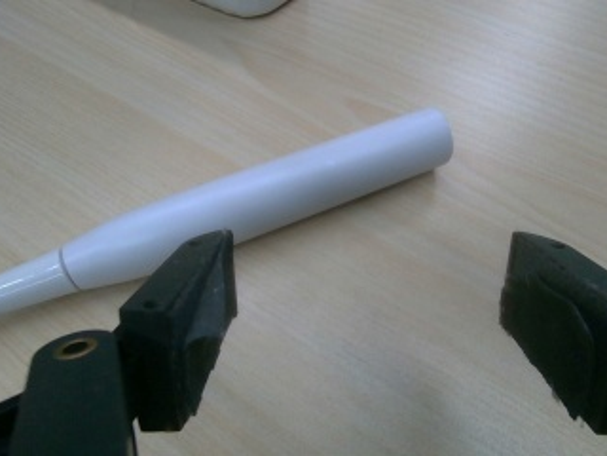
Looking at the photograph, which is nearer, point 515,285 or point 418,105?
point 515,285

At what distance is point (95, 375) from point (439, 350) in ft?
0.368

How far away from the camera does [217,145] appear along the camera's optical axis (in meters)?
0.193

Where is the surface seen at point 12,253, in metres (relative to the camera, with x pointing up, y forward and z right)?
(-0.010, 0.162, -0.109)

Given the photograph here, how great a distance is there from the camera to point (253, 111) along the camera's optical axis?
205mm

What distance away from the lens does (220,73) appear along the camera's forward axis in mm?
222

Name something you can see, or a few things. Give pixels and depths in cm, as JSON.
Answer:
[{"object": "wand", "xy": [262, 204], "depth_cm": 15.3}]

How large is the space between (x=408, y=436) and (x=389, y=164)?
9.7cm

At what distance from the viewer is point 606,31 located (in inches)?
9.78

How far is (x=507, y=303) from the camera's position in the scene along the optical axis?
0.300ft

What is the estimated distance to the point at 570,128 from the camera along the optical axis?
7.86 inches

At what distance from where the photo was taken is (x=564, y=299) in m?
0.073

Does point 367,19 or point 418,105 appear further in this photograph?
point 367,19

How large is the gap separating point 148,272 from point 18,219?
0.212 ft

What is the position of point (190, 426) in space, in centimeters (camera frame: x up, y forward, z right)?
(-6.1, 12.8, -3.4)

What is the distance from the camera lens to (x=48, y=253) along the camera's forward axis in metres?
0.145

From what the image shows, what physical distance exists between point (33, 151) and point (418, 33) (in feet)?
0.703

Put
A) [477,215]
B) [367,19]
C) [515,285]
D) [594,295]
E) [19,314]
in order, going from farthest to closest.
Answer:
[367,19]
[477,215]
[19,314]
[515,285]
[594,295]
